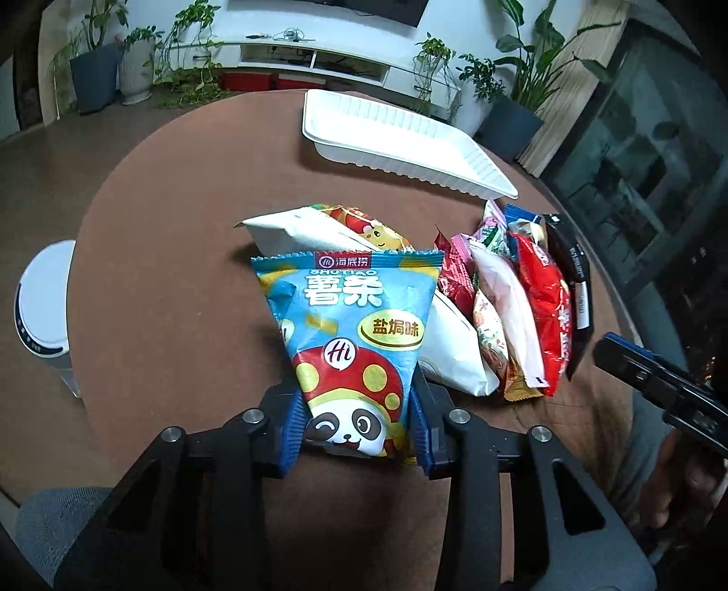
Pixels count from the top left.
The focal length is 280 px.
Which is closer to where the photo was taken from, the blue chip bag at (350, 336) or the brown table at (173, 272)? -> Looks like the blue chip bag.
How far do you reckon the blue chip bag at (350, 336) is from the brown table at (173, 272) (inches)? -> Around 5.4 inches.
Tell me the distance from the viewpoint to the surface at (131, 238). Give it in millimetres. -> It's 160 millimetres away.
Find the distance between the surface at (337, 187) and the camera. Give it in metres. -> It's roughly 0.253 metres from the lens.
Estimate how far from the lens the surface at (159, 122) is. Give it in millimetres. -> The camera is 1060 millimetres from the surface at (159, 122).
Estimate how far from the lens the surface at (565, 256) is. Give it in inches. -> The surface at (565, 256) sits about 7.4 inches away.
